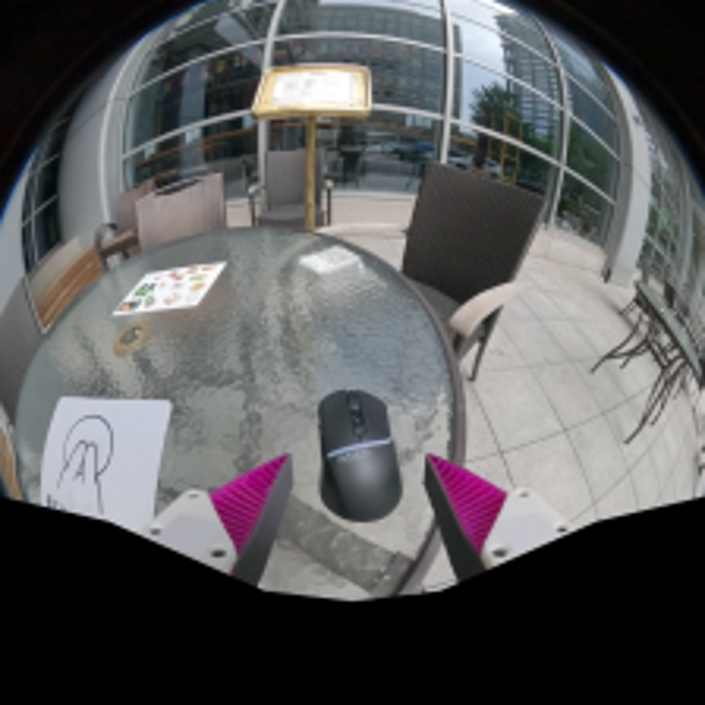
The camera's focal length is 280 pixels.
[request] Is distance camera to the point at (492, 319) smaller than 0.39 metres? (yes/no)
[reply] No
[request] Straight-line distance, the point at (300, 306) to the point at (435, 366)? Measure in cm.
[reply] About 20.0 centimetres
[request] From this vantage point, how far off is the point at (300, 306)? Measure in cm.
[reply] About 37.9 centimetres
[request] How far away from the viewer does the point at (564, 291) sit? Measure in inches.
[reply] About 89.7 inches
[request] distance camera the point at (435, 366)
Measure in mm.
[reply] About 306 millimetres
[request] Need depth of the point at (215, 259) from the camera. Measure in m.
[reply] About 0.498 metres
